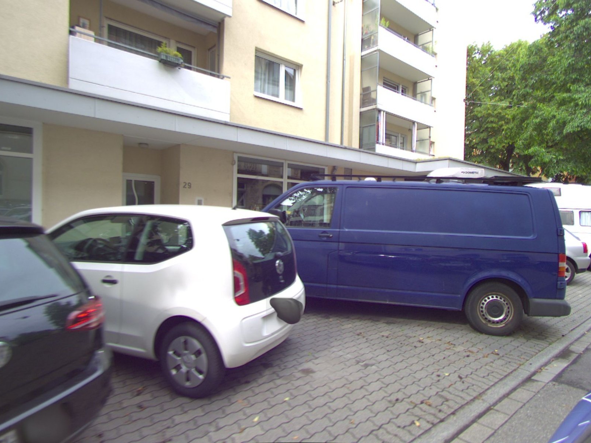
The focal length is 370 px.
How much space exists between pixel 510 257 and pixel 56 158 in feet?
28.0

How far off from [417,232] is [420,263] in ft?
1.31

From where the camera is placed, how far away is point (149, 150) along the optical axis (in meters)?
10.3

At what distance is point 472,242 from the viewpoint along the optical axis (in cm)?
472

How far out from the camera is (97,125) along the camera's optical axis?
7758mm

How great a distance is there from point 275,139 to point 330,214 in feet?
16.1

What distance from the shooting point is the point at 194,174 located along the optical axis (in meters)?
9.77

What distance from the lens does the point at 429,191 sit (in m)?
4.94

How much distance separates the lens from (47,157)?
25.1ft

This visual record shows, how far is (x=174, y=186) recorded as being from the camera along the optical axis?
9.73m

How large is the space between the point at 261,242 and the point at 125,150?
7.35 meters

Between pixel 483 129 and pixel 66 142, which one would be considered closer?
pixel 66 142

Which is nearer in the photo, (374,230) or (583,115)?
(374,230)

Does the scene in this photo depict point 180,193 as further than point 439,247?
Yes

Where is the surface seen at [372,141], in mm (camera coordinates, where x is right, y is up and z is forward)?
(3834, 3806, 18098)

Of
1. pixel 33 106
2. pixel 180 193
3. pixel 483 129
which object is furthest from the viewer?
pixel 483 129

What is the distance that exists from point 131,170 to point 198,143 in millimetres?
2051

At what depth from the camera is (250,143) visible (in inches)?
369

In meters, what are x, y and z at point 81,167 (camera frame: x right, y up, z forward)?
(-4.67, 1.14, 8.05)

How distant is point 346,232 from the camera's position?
16.6ft

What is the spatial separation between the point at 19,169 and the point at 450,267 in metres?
8.11

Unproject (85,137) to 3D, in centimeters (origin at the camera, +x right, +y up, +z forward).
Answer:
(-462, 177, 809)

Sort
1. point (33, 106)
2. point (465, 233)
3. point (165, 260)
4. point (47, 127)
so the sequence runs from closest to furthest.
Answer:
point (165, 260) < point (465, 233) < point (33, 106) < point (47, 127)
